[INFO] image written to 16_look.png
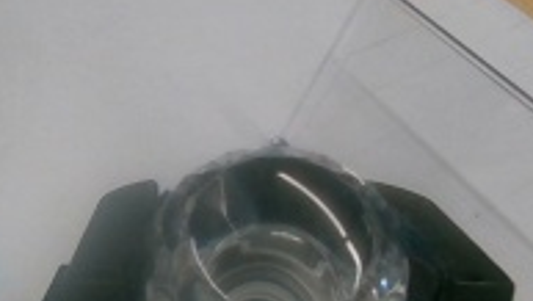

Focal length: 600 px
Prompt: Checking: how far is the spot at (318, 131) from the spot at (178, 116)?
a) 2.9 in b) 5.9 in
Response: a)

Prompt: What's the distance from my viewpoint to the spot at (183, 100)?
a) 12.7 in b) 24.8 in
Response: a)

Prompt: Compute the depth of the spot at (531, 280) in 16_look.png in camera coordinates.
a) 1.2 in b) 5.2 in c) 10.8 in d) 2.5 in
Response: c)

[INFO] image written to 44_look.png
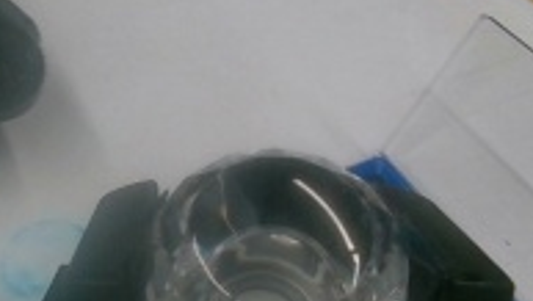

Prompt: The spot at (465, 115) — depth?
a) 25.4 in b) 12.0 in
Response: b)

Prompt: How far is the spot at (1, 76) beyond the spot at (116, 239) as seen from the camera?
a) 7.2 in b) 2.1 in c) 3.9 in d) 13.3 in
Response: a)

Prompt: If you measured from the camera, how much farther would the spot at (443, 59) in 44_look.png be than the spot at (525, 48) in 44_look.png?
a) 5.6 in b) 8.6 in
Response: a)

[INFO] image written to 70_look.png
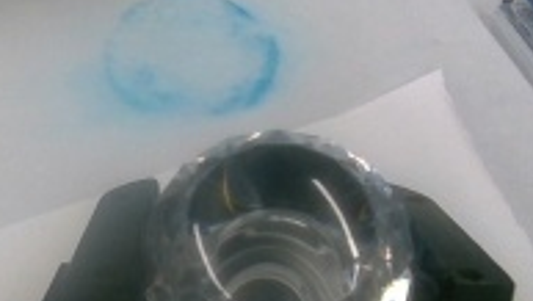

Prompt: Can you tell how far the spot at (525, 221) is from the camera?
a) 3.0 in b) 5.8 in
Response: b)

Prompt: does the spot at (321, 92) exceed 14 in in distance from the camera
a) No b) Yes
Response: a)

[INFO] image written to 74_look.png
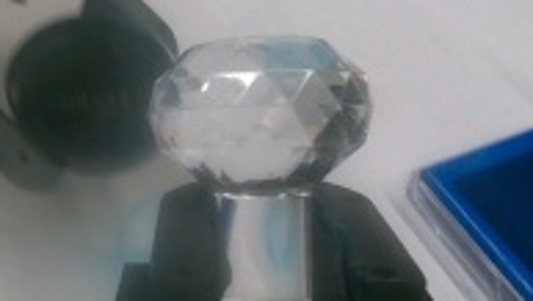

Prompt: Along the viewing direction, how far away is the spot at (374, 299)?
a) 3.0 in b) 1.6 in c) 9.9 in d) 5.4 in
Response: a)

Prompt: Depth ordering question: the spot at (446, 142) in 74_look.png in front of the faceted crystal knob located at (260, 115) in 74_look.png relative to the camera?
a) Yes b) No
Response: b)

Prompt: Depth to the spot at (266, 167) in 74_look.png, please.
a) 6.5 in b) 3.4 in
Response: b)

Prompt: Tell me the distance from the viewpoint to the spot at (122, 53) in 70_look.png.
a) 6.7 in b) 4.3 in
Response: a)

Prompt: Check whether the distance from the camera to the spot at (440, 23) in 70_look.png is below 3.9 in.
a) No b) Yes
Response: a)

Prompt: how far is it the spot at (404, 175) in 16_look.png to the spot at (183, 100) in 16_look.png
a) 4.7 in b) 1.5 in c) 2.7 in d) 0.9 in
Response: a)

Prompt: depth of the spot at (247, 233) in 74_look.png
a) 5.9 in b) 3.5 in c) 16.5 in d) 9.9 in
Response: b)

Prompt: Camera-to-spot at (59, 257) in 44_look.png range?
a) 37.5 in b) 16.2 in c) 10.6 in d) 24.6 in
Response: c)

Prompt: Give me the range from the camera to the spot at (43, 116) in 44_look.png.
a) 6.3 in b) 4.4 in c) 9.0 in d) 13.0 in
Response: d)

